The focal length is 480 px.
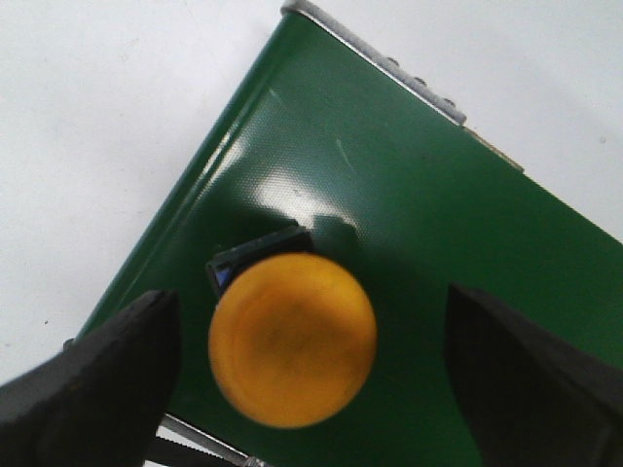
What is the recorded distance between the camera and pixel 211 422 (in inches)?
7.09

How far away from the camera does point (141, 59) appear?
0.234 m

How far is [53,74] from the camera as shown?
22.9 cm

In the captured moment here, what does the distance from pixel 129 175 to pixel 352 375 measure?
16.6 centimetres

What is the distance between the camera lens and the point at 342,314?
0.118 m

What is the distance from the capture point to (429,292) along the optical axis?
0.622 ft

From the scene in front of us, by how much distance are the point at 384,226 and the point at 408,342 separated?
0.048 m

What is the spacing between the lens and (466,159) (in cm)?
18.7

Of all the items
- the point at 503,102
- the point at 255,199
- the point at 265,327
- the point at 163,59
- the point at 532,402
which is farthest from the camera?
the point at 503,102

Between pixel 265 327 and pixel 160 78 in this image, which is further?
pixel 160 78

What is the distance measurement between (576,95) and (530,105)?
2.9 cm

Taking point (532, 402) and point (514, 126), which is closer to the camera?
point (532, 402)

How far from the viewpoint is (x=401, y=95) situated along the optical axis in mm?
181

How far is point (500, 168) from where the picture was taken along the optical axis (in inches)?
7.44

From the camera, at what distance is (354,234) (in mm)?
183

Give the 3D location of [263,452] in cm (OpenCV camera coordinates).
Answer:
(-1.9, 9.2, 18.4)

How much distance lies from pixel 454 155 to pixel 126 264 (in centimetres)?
13.2

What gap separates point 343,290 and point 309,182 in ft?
0.223

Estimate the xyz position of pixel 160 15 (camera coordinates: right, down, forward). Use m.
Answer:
(-0.074, -0.096, 0.233)

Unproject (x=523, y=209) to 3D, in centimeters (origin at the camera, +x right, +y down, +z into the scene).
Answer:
(8.4, -0.1, 19.2)

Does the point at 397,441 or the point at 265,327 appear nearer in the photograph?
the point at 265,327

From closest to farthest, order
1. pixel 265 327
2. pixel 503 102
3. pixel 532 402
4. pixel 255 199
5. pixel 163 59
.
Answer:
pixel 532 402, pixel 265 327, pixel 255 199, pixel 163 59, pixel 503 102

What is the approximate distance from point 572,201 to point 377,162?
0.154 metres
